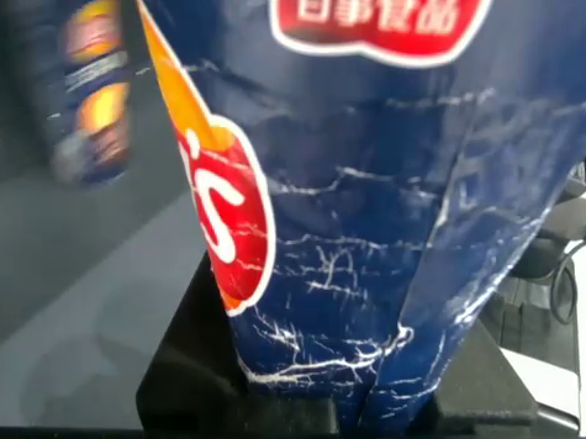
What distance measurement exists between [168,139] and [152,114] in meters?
0.06

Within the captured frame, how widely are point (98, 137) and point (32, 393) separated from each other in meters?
0.23

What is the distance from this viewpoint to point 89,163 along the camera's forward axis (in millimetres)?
407

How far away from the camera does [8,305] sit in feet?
1.05

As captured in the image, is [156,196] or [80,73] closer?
[80,73]

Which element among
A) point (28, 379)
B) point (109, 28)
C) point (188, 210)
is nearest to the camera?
point (28, 379)

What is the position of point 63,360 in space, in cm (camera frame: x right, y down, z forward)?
(-17.3, 10.7, 29.9)

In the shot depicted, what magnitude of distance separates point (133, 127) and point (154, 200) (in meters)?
0.13

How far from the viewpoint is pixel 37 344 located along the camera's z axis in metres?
0.30

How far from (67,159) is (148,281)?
151 millimetres

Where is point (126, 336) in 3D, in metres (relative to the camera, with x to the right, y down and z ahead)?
(-0.134, 0.094, 0.322)

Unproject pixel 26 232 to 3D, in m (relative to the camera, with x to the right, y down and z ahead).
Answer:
(-0.249, 0.012, 0.372)

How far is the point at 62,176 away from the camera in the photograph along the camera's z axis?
42.5 cm

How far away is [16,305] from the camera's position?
320mm

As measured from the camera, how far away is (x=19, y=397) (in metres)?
0.27

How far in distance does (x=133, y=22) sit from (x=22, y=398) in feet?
1.36

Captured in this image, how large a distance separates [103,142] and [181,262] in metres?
0.14

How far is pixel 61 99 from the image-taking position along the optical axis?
34.9 cm

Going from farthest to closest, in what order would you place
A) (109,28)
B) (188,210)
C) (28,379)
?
(188,210) > (109,28) > (28,379)

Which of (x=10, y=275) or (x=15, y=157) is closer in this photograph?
(x=10, y=275)

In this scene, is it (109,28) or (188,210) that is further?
(188,210)

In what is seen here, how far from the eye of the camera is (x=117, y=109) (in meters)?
0.40

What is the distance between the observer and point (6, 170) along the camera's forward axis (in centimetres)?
40.7
